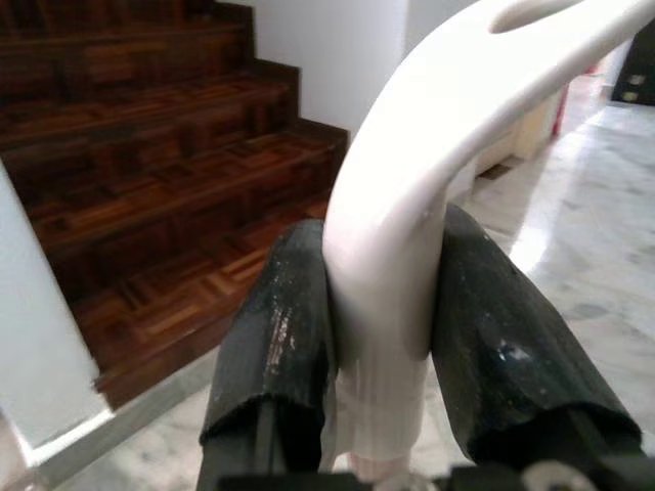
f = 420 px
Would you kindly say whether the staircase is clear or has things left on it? The visible steps of the staircase are clear.
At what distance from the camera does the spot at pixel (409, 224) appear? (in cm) 6.0 centimetres
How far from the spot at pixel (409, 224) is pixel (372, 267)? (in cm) 0.9 centimetres
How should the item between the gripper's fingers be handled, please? Grip it firmly so it doesn't slip.
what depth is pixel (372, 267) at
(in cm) 6.4 centimetres
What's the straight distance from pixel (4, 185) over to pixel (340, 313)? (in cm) 69.4 centimetres
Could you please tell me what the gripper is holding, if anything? The gripper is holding a smooth, curved white object with a hole near its upper end.
